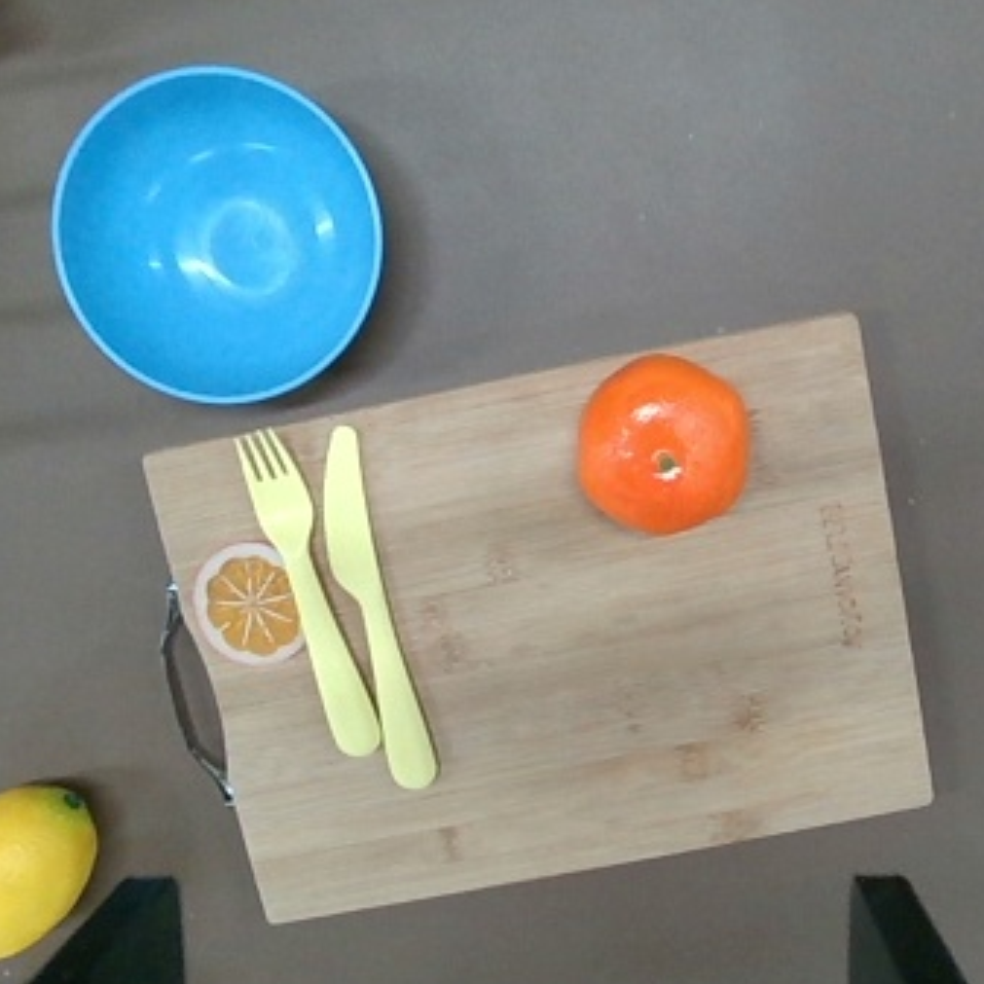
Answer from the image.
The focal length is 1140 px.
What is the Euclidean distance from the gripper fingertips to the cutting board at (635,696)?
36.9 centimeters
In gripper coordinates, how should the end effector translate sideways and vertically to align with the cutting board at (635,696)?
right 3.0 centimeters, down 7.3 centimeters
